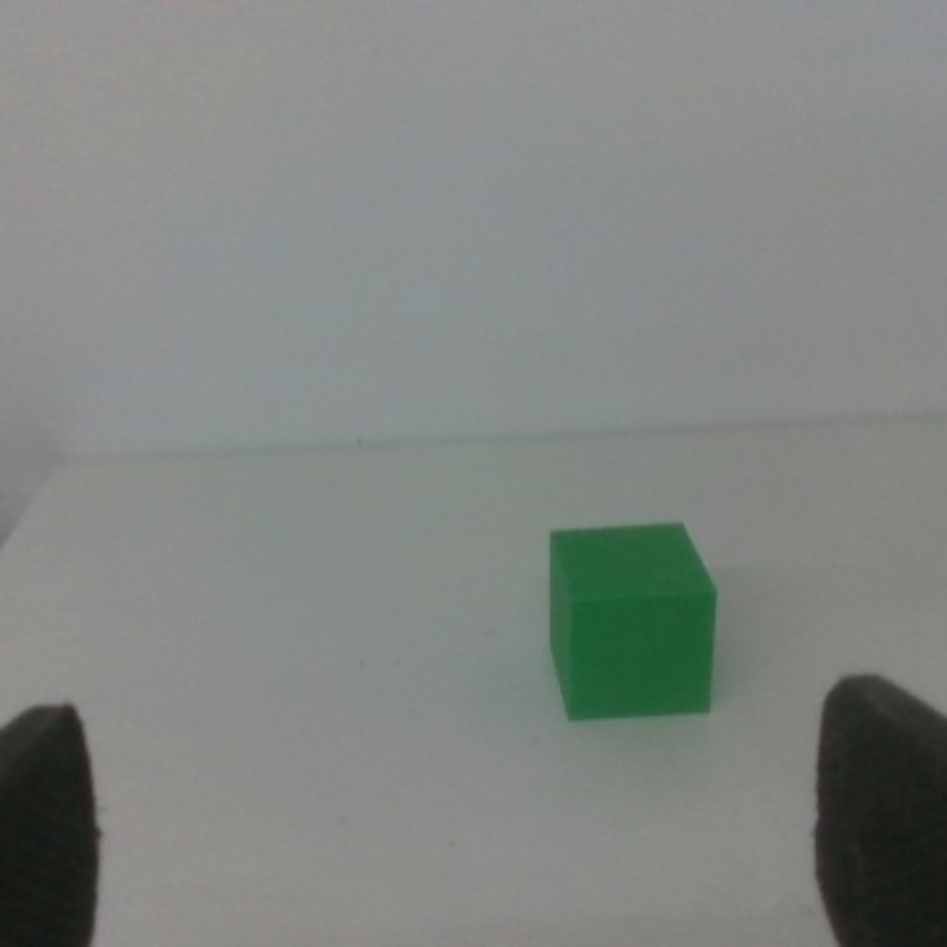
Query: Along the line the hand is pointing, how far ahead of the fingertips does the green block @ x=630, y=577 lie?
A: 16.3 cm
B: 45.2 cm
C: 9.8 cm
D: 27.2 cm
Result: D
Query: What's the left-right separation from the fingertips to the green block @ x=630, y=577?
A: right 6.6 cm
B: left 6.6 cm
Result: A
